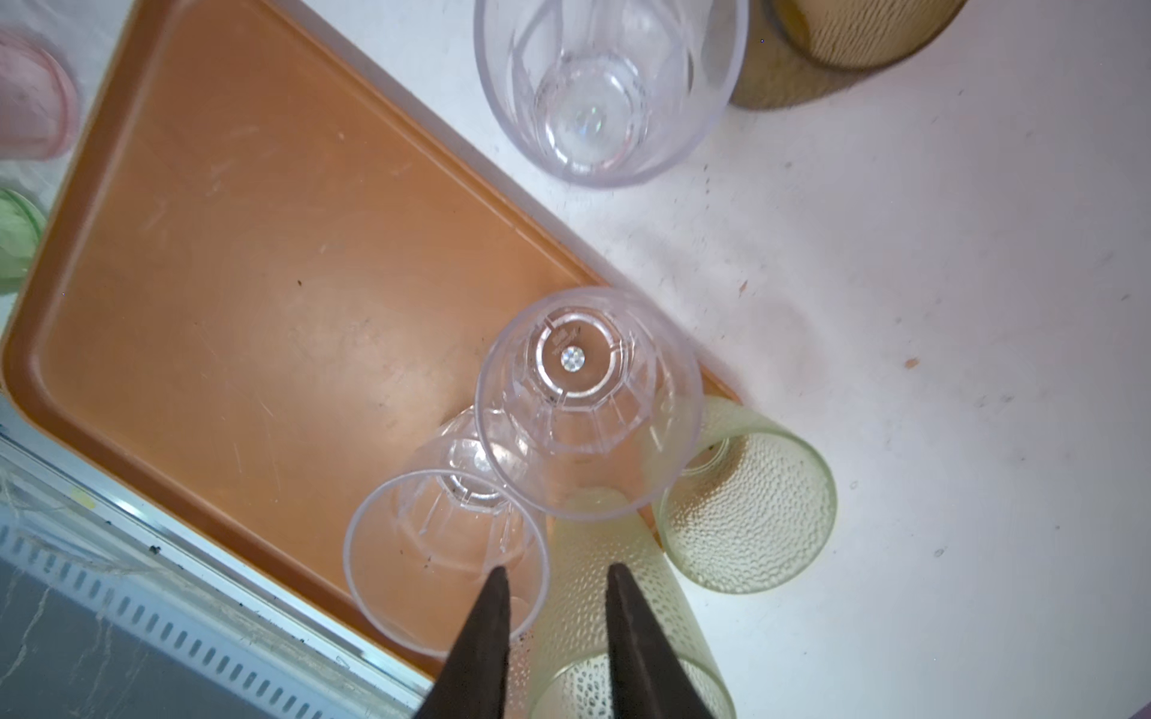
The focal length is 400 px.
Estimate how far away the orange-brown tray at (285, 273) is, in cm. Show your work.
Physical span ≈ 27.4 cm
Edges: (173, 514), (420, 127)
Span in pixels = √((420 − 173)² + (514 − 127)²) = 459 px
Distance = focal length × physical span / span in pixels = 400 × 27.4 / 459 = 23.9 cm
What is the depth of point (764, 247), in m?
0.222
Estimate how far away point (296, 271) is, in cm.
22.6
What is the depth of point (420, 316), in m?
0.230
